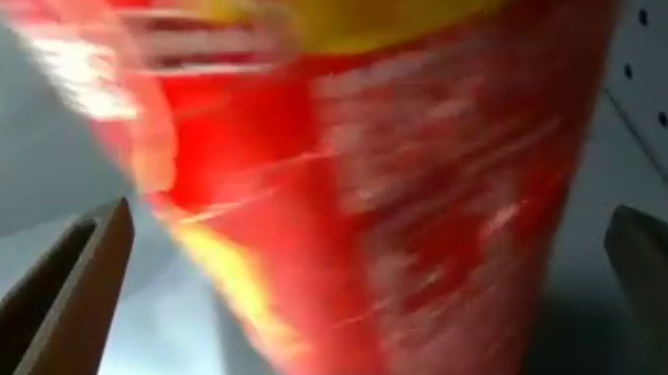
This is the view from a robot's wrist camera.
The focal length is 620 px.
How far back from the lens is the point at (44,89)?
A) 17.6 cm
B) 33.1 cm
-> B
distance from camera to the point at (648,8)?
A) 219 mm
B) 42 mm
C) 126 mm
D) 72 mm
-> A
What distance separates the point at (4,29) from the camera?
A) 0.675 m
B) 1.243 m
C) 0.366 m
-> C
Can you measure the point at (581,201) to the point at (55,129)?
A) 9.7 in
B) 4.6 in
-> A
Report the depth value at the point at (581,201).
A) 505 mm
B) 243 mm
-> B
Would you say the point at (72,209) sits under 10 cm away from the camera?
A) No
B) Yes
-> A
